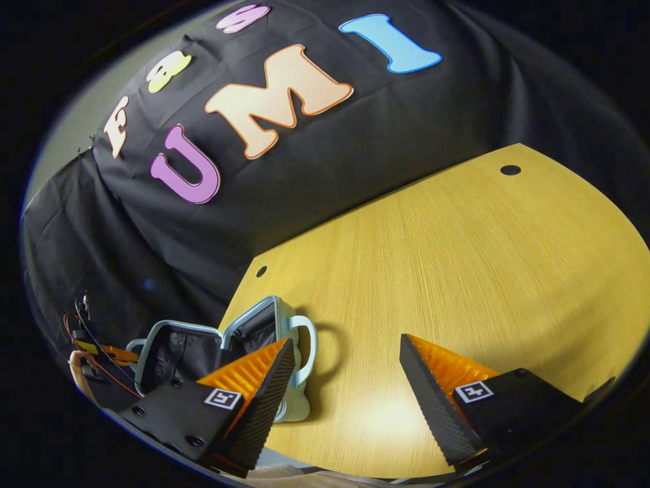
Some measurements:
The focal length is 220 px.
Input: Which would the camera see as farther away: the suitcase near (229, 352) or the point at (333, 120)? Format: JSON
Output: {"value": "point at (333, 120)"}
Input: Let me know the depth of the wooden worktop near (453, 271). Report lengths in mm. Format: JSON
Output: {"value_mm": 322}
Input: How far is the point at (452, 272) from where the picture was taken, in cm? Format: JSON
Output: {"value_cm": 32.2}
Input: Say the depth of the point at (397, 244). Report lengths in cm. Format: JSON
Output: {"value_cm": 46.1}
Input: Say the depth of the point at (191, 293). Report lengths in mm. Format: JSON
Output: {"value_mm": 934}
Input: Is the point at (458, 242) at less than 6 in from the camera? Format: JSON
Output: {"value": false}
